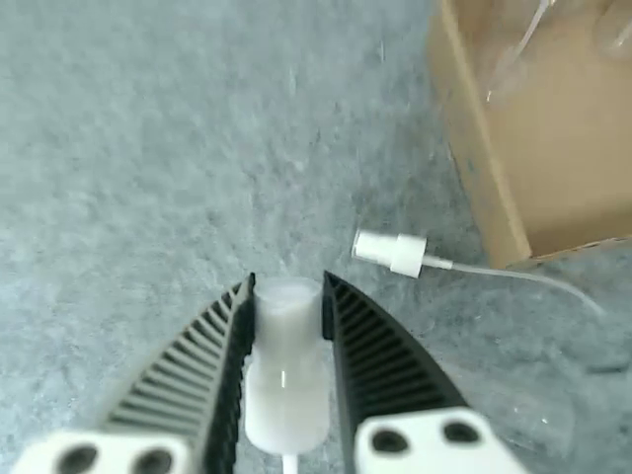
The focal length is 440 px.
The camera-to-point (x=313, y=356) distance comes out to 133 mm.
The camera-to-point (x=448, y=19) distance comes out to 276 mm.
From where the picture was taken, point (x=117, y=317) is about 316 mm away.
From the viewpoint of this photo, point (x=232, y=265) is 320 mm away.
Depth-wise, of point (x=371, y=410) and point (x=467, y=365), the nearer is point (x=371, y=410).
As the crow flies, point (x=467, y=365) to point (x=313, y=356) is 187 mm.
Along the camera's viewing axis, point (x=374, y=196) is 324 mm out.
